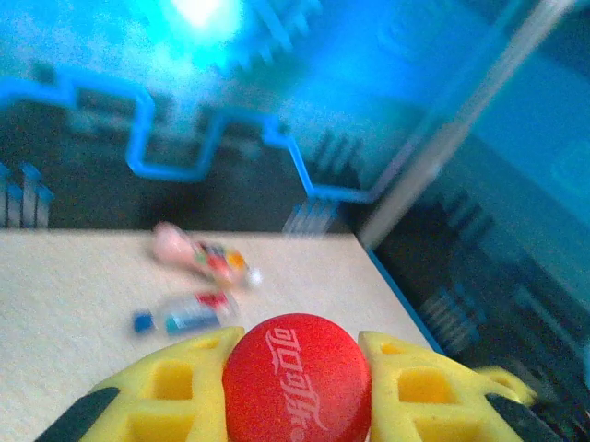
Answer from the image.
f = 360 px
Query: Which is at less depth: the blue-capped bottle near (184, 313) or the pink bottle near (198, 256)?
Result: The closer one is the blue-capped bottle.
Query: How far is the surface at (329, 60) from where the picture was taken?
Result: 60.6 cm or so.
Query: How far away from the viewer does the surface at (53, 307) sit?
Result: The surface at (53, 307) sits about 52.1 cm away.
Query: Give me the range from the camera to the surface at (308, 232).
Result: Roughly 93.7 cm.
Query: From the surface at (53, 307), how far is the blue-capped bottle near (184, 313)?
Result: 18.8 cm or so.
